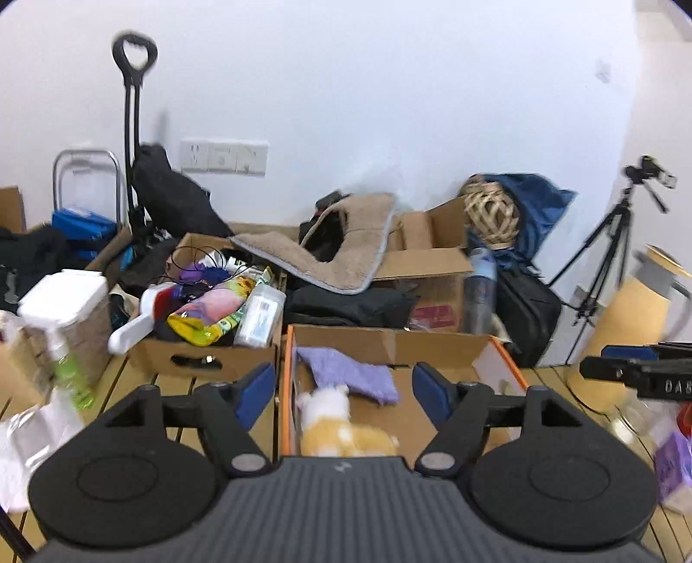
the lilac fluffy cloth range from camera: 0.399 meters
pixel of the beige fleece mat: (346, 251)
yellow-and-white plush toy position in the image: (340, 426)
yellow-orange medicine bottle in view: No
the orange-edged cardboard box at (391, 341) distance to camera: 0.461 meters
